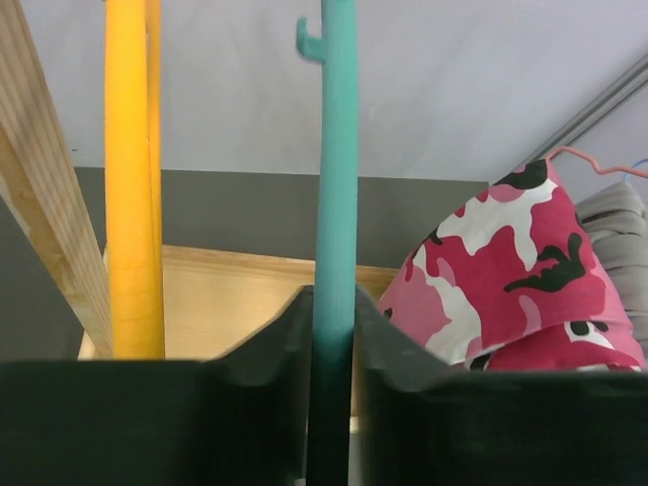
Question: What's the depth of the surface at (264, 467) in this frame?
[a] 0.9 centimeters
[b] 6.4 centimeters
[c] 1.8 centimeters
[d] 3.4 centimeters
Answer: b

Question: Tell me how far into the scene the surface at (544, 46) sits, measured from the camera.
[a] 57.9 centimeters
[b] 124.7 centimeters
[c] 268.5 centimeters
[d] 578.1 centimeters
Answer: a

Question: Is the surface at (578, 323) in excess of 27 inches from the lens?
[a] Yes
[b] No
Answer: b

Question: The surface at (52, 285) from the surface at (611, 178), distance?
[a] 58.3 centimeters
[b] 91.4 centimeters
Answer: b

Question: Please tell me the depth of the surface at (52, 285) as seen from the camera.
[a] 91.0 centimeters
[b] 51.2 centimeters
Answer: b

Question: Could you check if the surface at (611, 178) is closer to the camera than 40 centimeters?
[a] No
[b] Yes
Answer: a

